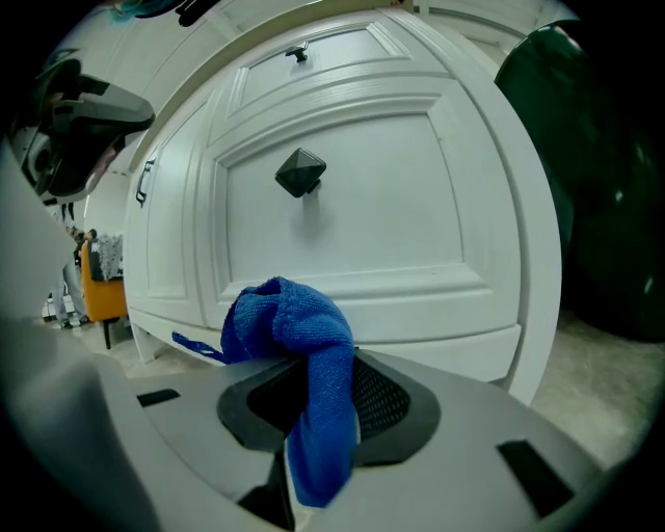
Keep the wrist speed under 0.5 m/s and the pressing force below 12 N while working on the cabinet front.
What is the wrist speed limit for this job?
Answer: Under 0.5 m/s
Work out whether the spot at (265, 216) or the spot at (455, 319) is the more distant one.
Answer: spot at (265, 216)
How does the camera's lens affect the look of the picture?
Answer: The wide fisheye lens makes straight edges look curved and leaves the corners dark.
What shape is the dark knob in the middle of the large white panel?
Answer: It is a faceted, roughly square knob that looks like a low pyramid.
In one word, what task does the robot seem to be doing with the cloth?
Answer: Wiping
Can you tell how far the small black knob seen at (299, 173) is from the camera (mm)? Number only.
Answer: 90
How far back from the lens is the spot at (303, 333) (mm)? Number only.
Answer: 83
Roughly how far is the small black knob seen at (299, 173) from the spot at (273, 183) in the actual scene (mm)? Number only.
Answer: 40
